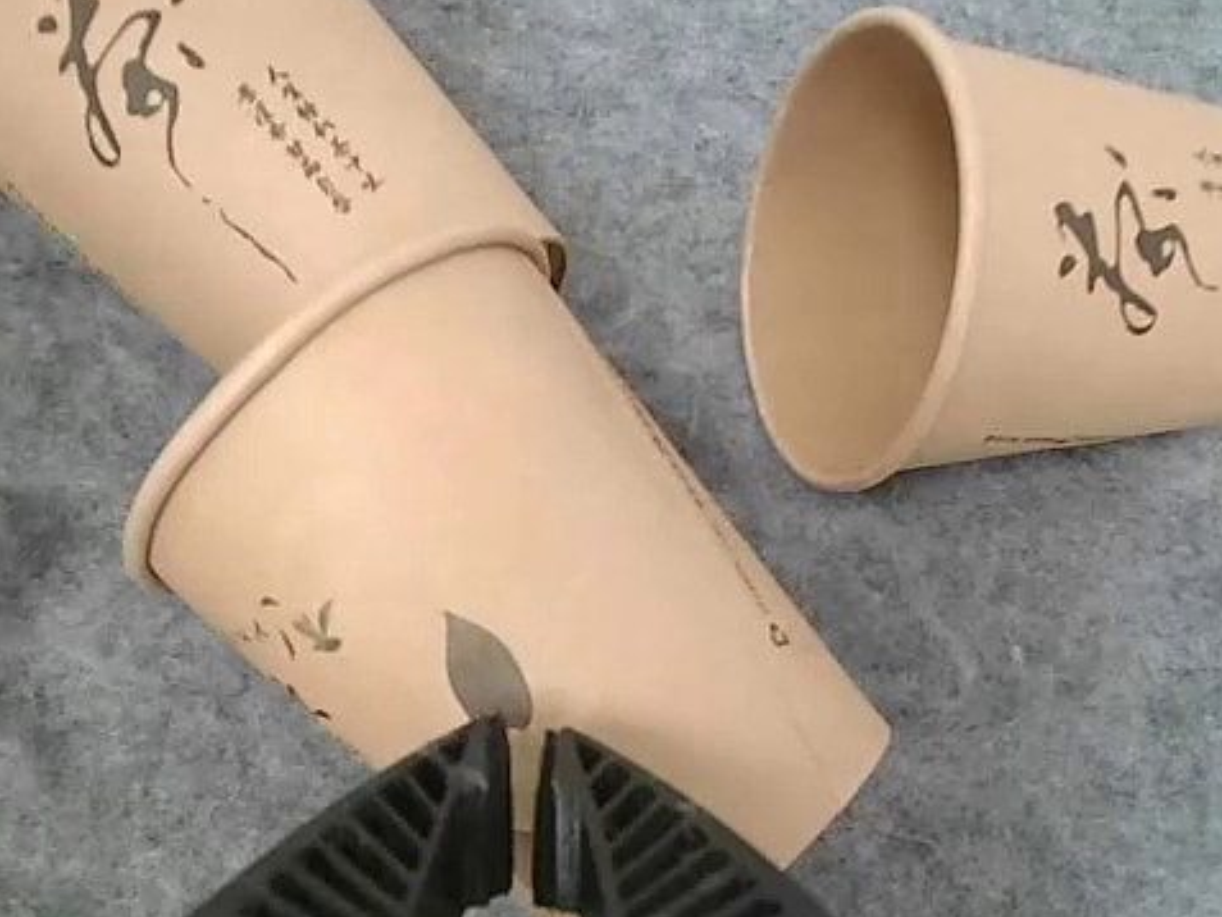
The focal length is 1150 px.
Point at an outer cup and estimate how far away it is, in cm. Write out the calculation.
Location: (1013, 254)
Edge pixels: (1005, 451), (1113, 83)
Apparent span = sqrt((1113 - 1005)**2 + (451 - 83)**2) = 384 px
Actual span ~ 5.4 cm
Distance from the camera = focal length * actual span / apparent span = 1150 * 5.4 / 384 = 16.2 cm
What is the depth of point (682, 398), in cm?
21.5
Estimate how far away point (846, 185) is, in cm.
20.0
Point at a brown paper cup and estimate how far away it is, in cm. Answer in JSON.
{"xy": [426, 508], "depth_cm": 14.8}
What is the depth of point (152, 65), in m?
0.151
